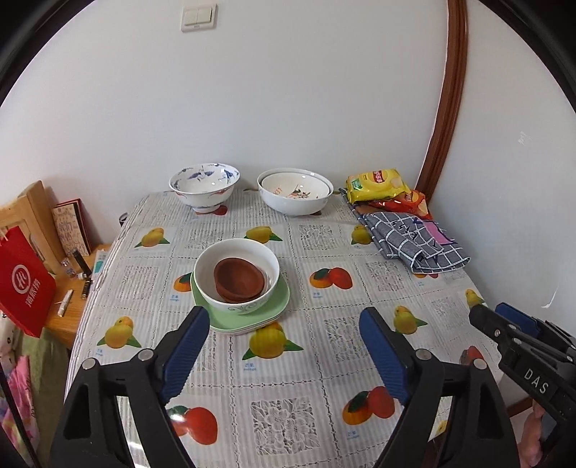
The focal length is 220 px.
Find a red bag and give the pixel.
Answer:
(23,288)

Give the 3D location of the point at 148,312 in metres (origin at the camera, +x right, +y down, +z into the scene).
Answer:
(-0.226, 0.103, 0.309)

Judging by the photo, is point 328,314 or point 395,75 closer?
point 328,314

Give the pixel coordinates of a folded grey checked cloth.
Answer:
(414,239)

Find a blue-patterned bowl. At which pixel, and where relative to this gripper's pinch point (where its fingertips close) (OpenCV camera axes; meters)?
(205, 185), offset (-0.223, -0.216, 0.445)

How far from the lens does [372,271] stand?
1.415 feet

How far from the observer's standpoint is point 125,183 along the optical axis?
1.803 feet

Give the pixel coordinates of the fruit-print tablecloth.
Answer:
(324,363)

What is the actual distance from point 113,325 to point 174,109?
53.8 centimetres

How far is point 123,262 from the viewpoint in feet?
1.226

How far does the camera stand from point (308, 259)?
442mm

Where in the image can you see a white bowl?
[240, 307]

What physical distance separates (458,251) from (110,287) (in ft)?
2.635

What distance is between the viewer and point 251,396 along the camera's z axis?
23.9cm

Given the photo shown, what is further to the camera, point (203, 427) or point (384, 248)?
point (384, 248)

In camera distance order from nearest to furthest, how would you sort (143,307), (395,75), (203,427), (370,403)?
(203,427) < (370,403) < (143,307) < (395,75)

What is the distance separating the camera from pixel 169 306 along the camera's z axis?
0.325 metres

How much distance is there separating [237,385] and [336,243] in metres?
0.355

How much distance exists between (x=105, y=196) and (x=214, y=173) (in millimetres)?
413

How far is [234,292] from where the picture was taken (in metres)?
0.291

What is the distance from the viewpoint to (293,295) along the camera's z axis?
14.74 inches

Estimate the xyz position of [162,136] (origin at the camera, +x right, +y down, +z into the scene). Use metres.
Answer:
(-0.343, -0.322, 0.496)
